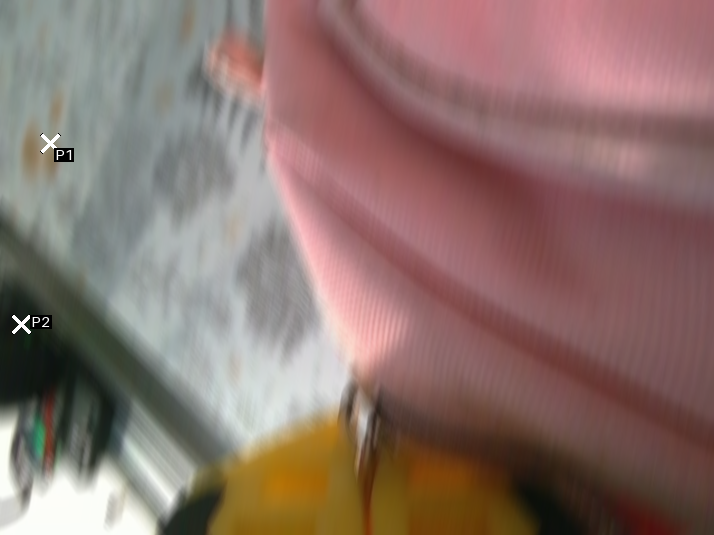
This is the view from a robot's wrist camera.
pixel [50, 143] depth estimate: 341 millimetres
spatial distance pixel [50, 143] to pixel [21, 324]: 150 millimetres
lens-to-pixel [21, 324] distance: 355 millimetres
